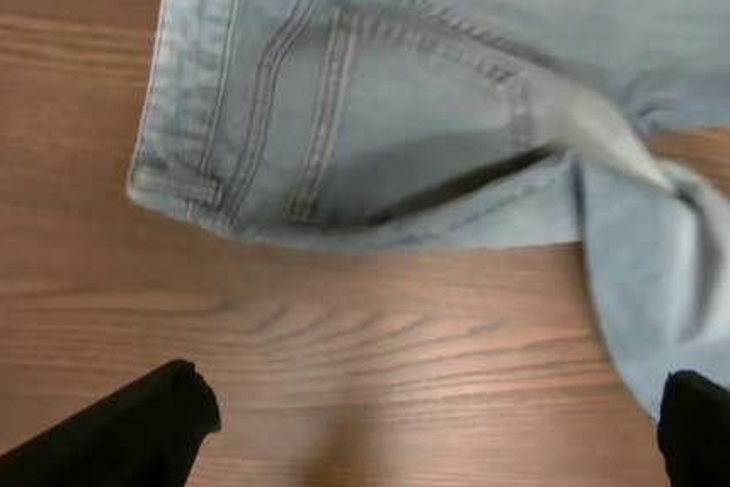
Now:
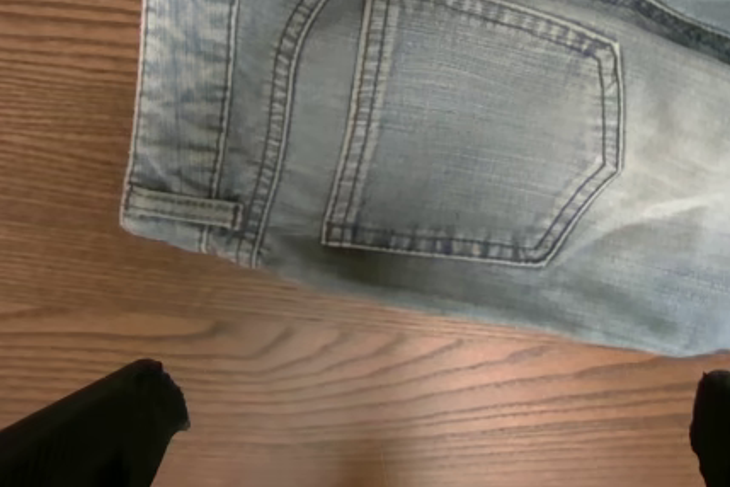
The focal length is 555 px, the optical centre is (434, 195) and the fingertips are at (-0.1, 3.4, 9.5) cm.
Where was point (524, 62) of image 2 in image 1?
[451, 84]
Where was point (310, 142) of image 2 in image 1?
[282, 138]
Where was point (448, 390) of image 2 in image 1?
[418, 361]
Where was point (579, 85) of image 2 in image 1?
[494, 105]
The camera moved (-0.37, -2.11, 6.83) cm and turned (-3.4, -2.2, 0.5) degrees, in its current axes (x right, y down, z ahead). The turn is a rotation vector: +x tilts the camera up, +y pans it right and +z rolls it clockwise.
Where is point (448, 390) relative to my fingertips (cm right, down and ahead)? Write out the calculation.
Same point in image 1: (418, 361)
Lens distortion: small
Corrected for the turn = (418, 361) rotated by (3.4, 2.2, -0.5) degrees = (441, 326)
Shift in y = 326 - 390 = -64 px
Pixels from centre = 326 - 195 = 131 px
Depth = (focal length × move down - pixels from centre × move ahead) / shift = (555 × (-2.11) - 131 × 6.83) / (-64) = (-1171.05 - 894.73) / (-64) = -2065.78 / (-64) = 32.3 cm
Right of the camera = (x - centre x) × depth / focal length = (448 - 434) × 32.3 / 555 = 0.8 cm
Down from the camera = (y - centre y) × depth / focal length = (390 - 195) × 32.3 / 555 = 11.3 cm
Offset = (right, down, depth) - fingertips = (0.8, 11.3, 32.3) - (-0.1, 3.4, 9.5) = (0.9, 7.9, 22.8) cm
Would the fingertips close on that exact spot? no
